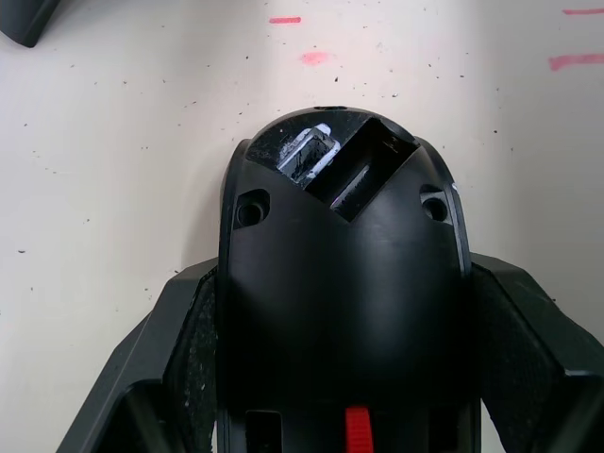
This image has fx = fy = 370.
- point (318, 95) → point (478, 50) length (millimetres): 58
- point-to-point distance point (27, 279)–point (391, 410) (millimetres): 109
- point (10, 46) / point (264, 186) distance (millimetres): 128
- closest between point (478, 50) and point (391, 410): point (391, 410)
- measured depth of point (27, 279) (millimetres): 109
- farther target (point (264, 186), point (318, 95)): point (318, 95)
